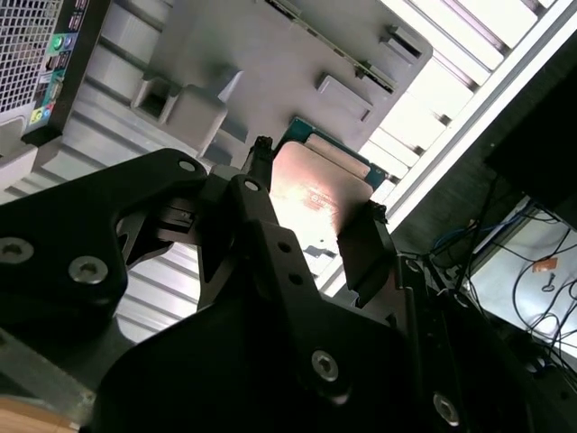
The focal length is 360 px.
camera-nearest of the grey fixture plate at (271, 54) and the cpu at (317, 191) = the cpu
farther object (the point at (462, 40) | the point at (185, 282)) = the point at (185, 282)
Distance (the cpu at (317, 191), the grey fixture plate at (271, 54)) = 23 cm
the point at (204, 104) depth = 21 cm
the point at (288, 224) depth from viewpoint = 15 cm
